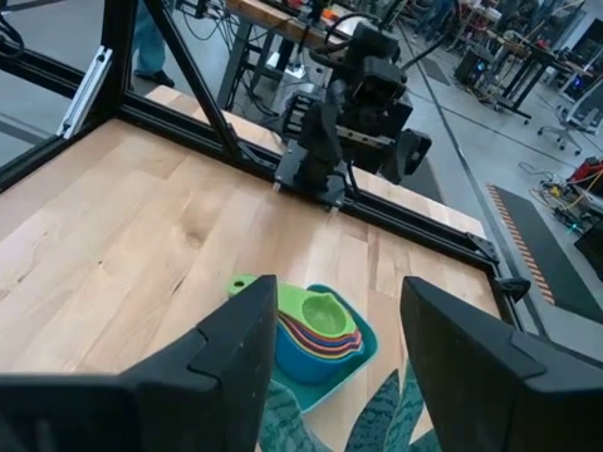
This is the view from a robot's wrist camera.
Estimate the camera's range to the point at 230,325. 71 millimetres.
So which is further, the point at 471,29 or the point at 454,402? The point at 471,29.
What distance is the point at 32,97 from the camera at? 1957 millimetres.
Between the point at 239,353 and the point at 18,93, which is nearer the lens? The point at 239,353.
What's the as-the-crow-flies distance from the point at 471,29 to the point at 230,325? 6759 millimetres.
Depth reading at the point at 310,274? 545 millimetres.
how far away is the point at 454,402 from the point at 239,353 43 millimetres.
